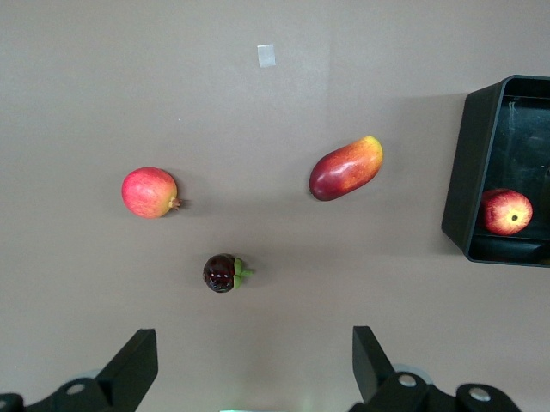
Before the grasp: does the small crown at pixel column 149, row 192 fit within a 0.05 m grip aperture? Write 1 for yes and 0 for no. 0
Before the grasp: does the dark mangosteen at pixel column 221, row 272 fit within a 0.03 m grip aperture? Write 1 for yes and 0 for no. 0
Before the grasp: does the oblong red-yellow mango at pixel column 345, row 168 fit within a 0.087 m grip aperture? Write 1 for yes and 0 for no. 1
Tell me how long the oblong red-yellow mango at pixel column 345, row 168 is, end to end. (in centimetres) about 11.7 cm
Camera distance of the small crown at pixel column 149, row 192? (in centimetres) about 47.6 cm
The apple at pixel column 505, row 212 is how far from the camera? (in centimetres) about 47.3 cm
